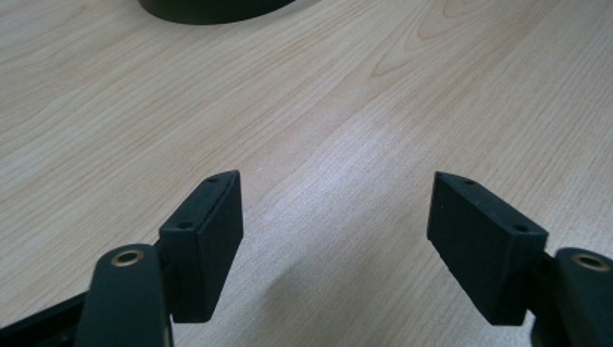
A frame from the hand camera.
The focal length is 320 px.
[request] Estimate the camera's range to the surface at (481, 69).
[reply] Close to 17.8 centimeters.
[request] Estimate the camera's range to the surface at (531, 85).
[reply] Close to 16.9 centimeters.
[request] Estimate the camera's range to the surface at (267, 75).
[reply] Close to 18.9 centimeters.
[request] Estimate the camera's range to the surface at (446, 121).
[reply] Close to 15.9 centimeters.
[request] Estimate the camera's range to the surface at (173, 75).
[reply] Close to 19.5 centimeters.
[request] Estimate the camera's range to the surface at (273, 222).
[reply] Close to 13.5 centimeters.
